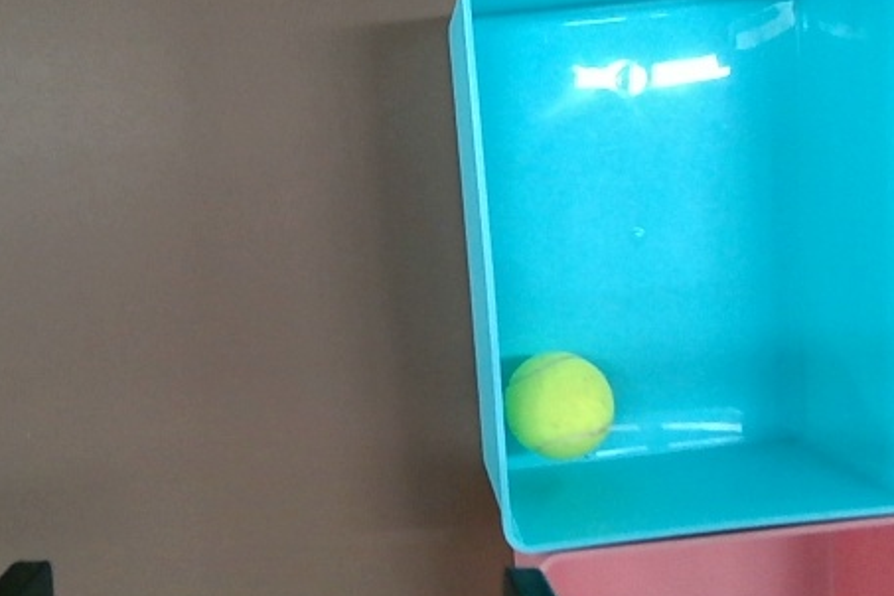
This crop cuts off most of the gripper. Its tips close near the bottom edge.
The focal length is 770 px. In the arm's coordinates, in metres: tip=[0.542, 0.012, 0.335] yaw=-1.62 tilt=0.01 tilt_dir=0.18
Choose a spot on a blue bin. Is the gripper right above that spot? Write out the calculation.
Blue bin: pixel (699, 105)
Spot straight below the gripper: (314, 344)
Gap right in the image: about 0.249 m
Gap up in the image: about 0.153 m
Image right, in the arm's axes = (cos(yaw), sin(yaw)) = (cos(-1.62), sin(-1.62)) = (-0.049, -0.999)
Image up, in the arm's axes = (-sin(yaw), cos(yaw)) = (0.999, -0.049)
Move = gap right * image right + gap up * image up = 0.249 * (-0.049, -0.999) + 0.153 * (0.999, -0.049) = (0.141, -0.256) m
New position = tip + move = (0.542, 0.012) + (0.141, -0.256) = (0.683, -0.244) m
Length of the move = sqrt(0.141^2 + (-0.256)^2) = 0.292 m
Lined up (within 0.02 m)? 0.292 >= 0.02, so no
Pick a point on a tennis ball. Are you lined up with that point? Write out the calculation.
Tennis ball: pixel (559, 401)
Spot straight below the gripper: (314, 344)
Gap right in the image: about 0.145 m
Gap up in the image: about -0.027 m
Image right, in the arm's axes = (cos(yaw), sin(yaw)) = (cos(-1.62), sin(-1.62)) = (-0.049, -0.999)
Image up, in the arm's axes = (-sin(yaw), cos(yaw)) = (0.999, -0.049)
Move = gap right * image right + gap up * image up = 0.145 * (-0.049, -0.999) + (-0.027) * (0.999, -0.049) = (-0.034, -0.144) m
New position = tip + move = (0.542, 0.012) + (-0.034, -0.144) = (0.508, -0.132) m
Length of the move = sqrt((-0.034)^2 + (-0.144)^2) = 0.148 m
Lined up (within 0.02 m)? 0.148 >= 0.02, so no
